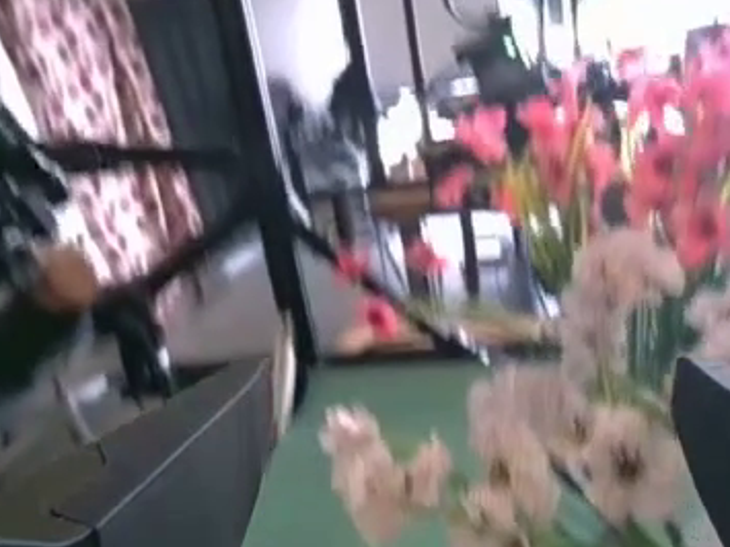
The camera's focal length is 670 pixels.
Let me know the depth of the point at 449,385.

31.8 inches

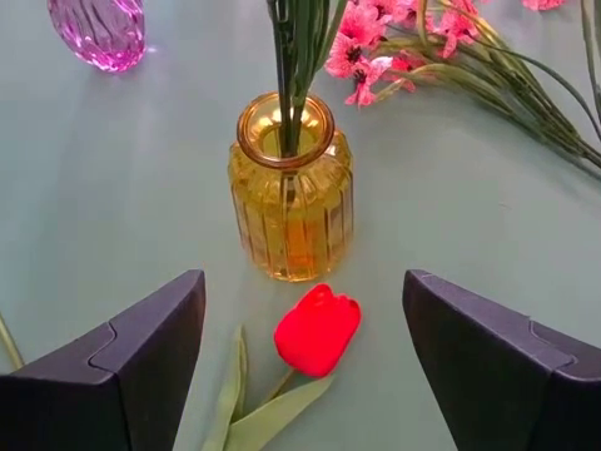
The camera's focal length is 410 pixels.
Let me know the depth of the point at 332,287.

9.5 inches

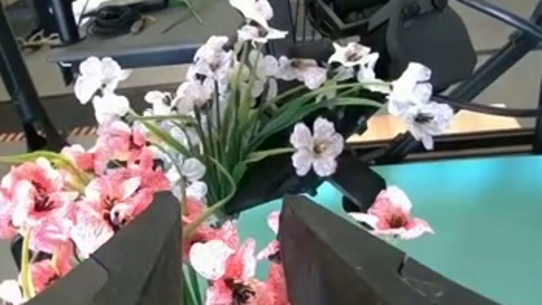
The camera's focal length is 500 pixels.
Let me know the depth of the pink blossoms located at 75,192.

8.3 inches

